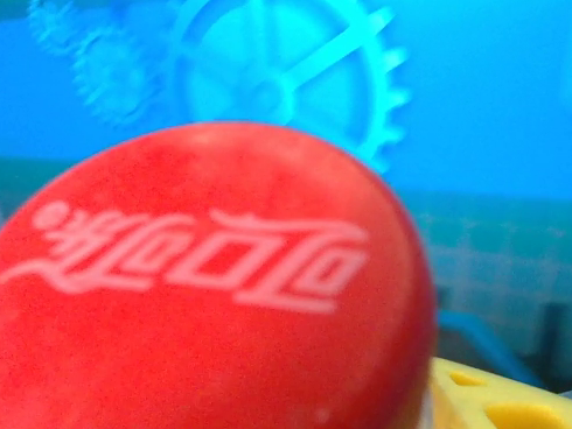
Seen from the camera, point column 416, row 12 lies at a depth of 39.4cm.
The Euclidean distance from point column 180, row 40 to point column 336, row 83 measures 18.4cm.
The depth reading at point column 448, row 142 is 42.5cm.
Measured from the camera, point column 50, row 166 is 66.2cm away.
